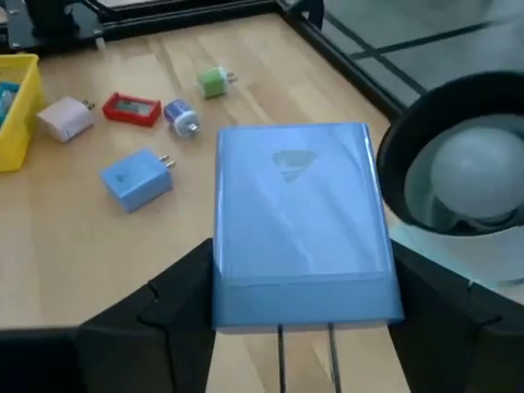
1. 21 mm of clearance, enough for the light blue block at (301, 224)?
no
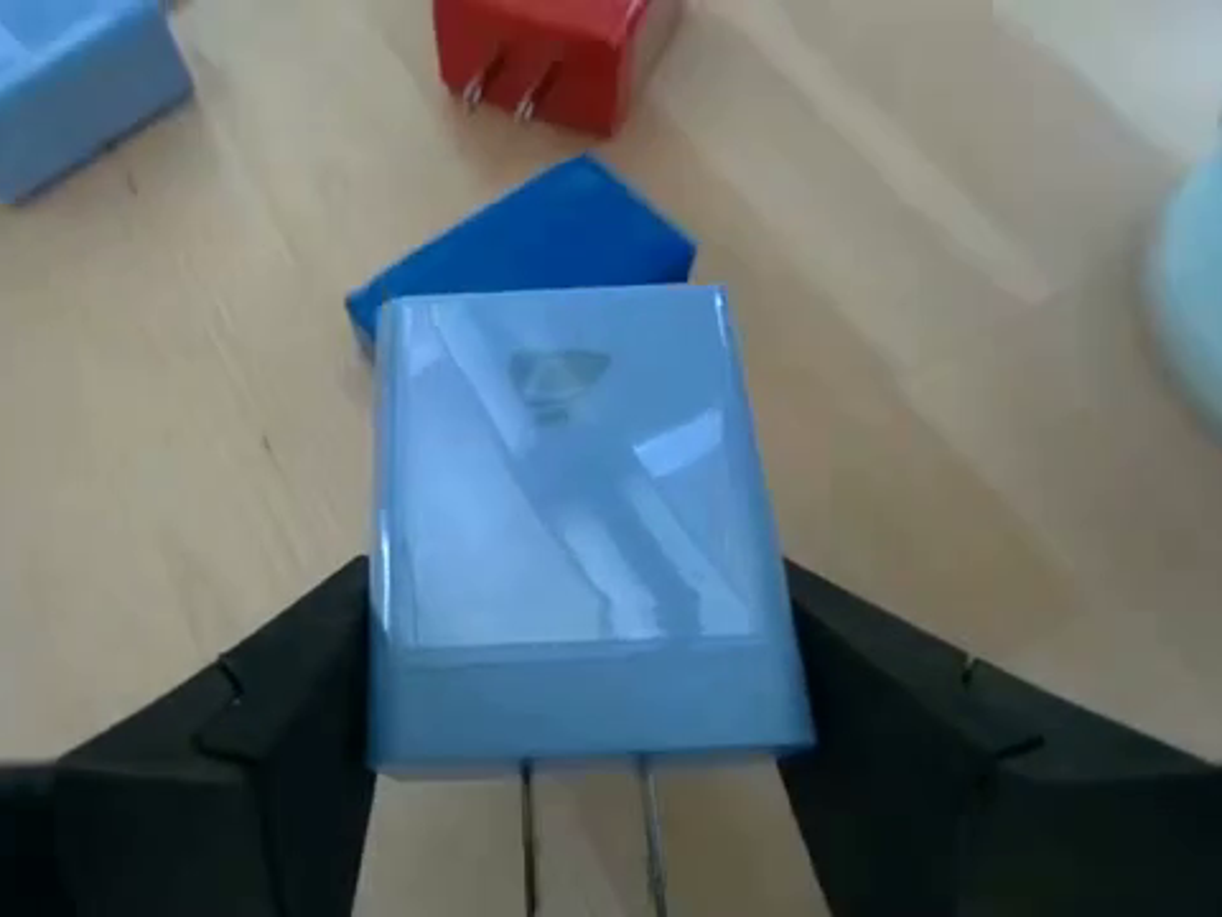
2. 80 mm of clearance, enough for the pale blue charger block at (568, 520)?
yes
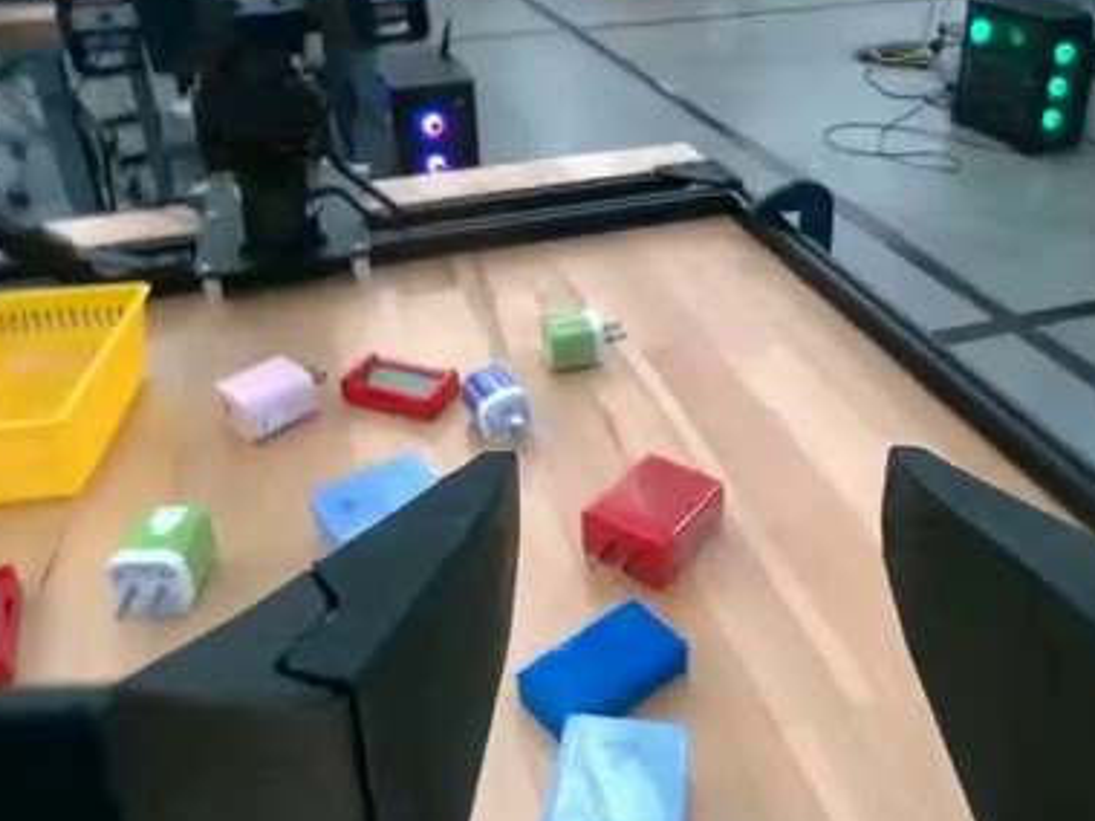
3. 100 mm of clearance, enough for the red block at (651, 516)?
yes
